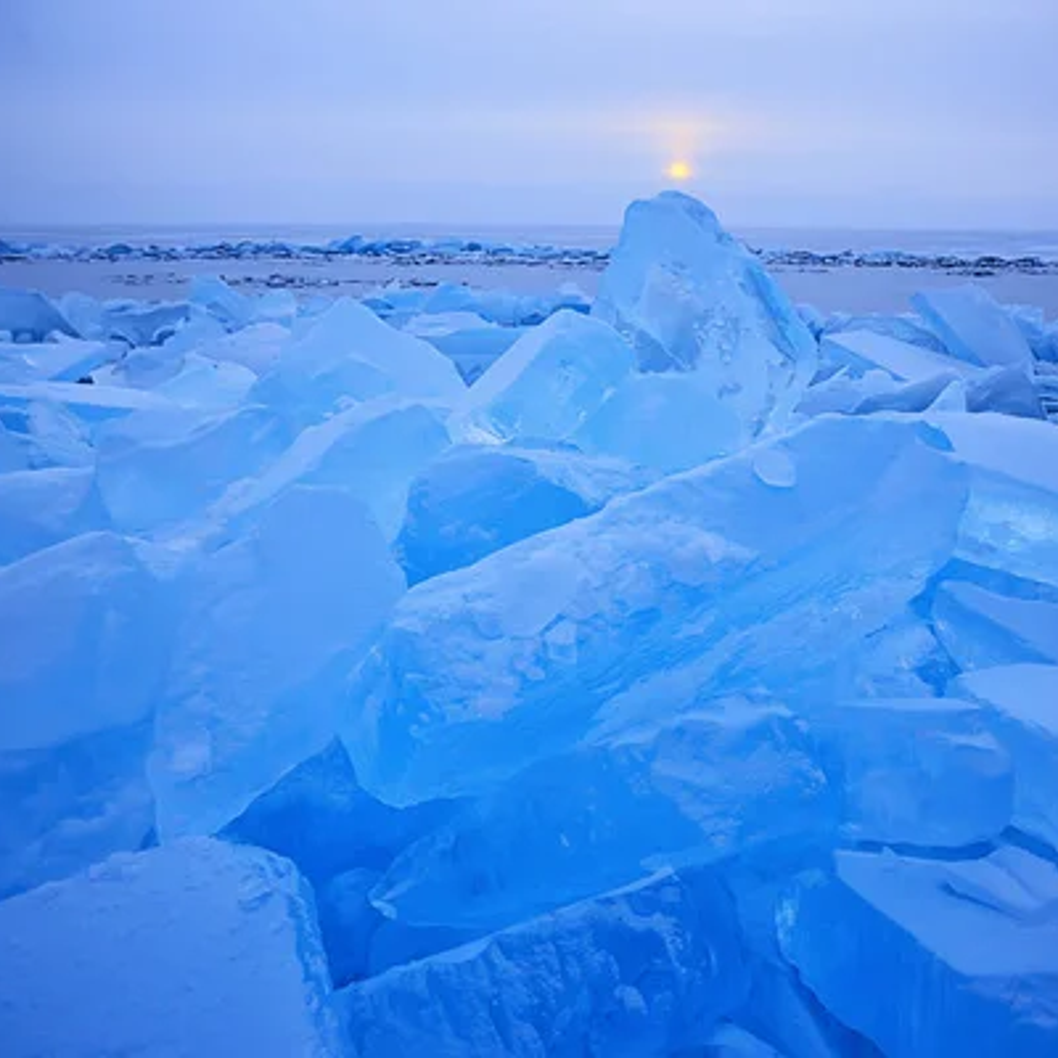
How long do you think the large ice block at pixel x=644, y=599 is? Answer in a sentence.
In the real world, the longest dimension of the large ice block at pixel x=644, y=599 is about 1.216 meters.
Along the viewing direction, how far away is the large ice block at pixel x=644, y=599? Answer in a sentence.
Measured from the camera, the large ice block at pixel x=644, y=599 is 2.077 meters away.
